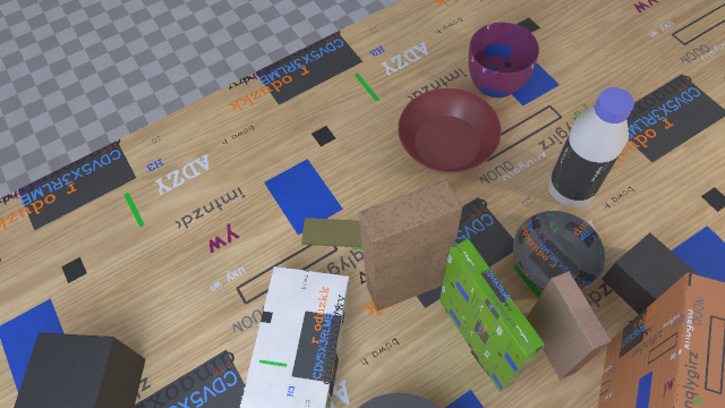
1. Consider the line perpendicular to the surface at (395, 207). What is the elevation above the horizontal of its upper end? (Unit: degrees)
90
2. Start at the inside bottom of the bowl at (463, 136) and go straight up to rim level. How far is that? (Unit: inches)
1
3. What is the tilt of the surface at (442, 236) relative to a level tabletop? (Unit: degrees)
90
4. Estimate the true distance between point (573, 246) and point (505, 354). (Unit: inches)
7
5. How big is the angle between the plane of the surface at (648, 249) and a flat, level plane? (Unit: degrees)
0
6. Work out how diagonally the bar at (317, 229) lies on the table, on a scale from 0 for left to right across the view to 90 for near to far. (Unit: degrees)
4
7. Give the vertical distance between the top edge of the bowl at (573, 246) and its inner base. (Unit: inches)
1
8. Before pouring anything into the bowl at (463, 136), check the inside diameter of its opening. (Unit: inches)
4
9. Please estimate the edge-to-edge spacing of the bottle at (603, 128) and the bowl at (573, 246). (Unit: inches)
1
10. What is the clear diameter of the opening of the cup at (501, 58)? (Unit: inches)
3
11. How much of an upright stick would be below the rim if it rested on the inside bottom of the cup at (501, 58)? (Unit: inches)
2
